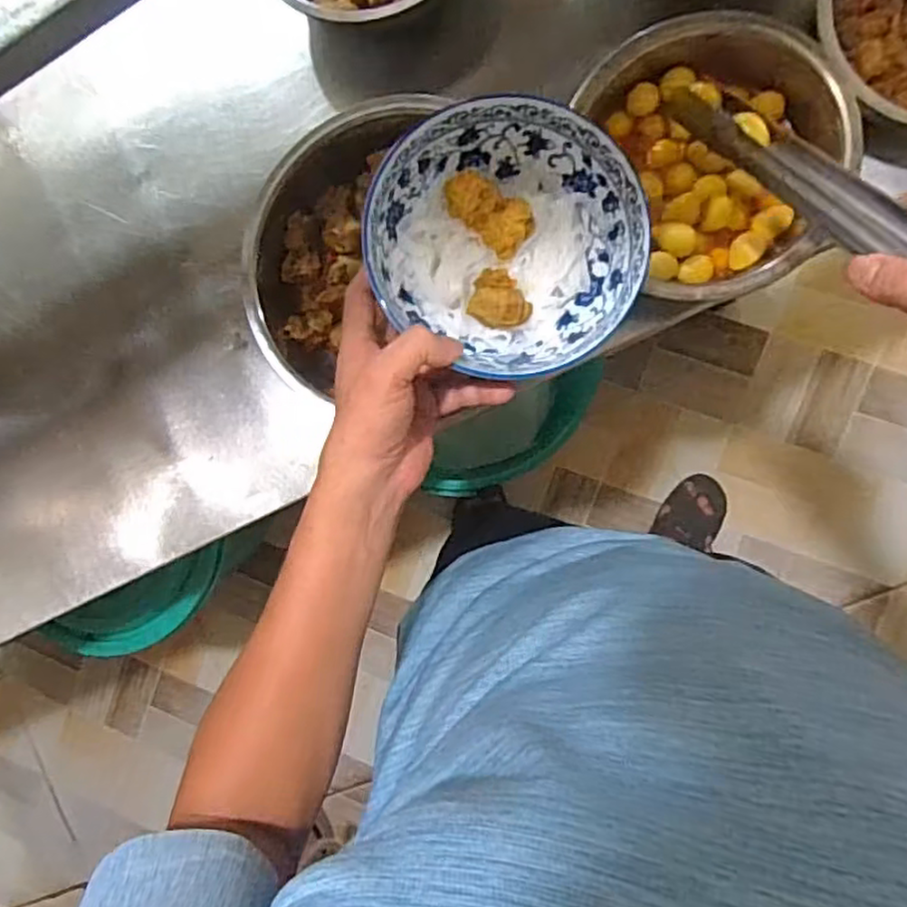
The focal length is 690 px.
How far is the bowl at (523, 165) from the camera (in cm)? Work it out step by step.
Edges: (361, 238), (650, 238)
Actual span ≈ 18.3 cm
Apparent span = 650 − 361 = 289 px
Distance = focal length × actual span / apparent span = 690 × 18.3 / 289 = 43.7 cm
